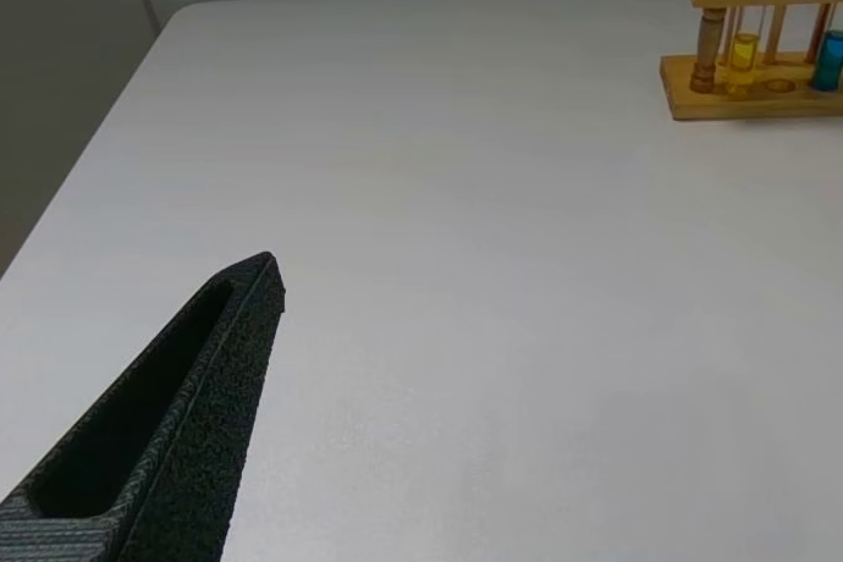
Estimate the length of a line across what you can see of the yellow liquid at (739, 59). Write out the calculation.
True size ~ 4.5 cm
Opposite edges: (735, 96), (743, 32)
Size in pixels = sqrt((743 - 735)**2 + (96 - 32)**2) = 64 px
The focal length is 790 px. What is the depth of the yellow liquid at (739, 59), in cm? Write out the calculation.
Depth = focal length * true size / size in pixels = 790 * 4.5 / 64 = 55.5 cm
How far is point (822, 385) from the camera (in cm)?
35.8
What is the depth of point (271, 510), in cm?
32.2
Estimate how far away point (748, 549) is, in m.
0.303
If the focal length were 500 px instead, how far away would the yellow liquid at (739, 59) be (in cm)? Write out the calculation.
Depth = focal length * true size / size in pixels = 500 * 4.5 / 64 = 35.2 cm
